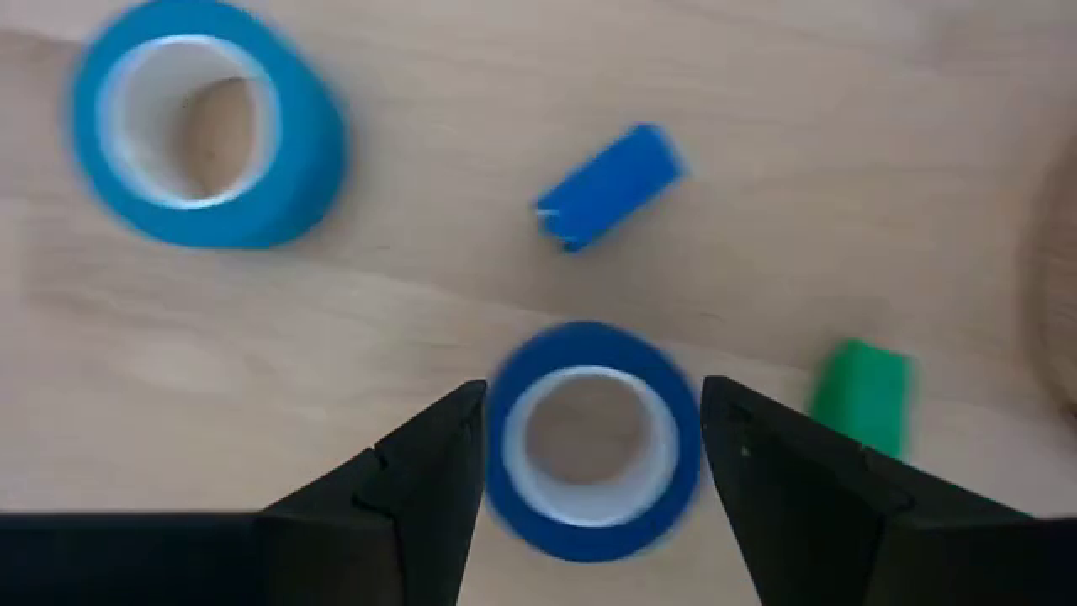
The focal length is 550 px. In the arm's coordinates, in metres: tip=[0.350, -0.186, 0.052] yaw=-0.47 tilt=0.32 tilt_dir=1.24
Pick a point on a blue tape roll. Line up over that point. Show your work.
Blue tape roll: at (578, 344)
Going straight down, the gripper lands at: (586, 374)
Offset right in the image ~ -0.001 m
Offset up in the image ~ 0.007 m
Image right, in the arm's axes = (cos(yaw), sin(yaw)) = (cos(-0.47), sin(-0.47)) = (0.892, -0.453)
Image up, in the arm's axes = (-sin(yaw), cos(yaw)) = (0.453, 0.892)
Move = offset right * image right + offset up * image up = -0.001 * (0.892, -0.453) + 0.007 * (0.453, 0.892) = (0.002, 0.007) m
New position = tip + move = (0.350, -0.186) + (0.002, 0.007) = (0.352, -0.179) m
Distance to move = sqrt(0.002**2 + 0.007**2) = 0.007 m
Lined up before moving (within 0.02 m)? 0.007 < 0.02, so yes
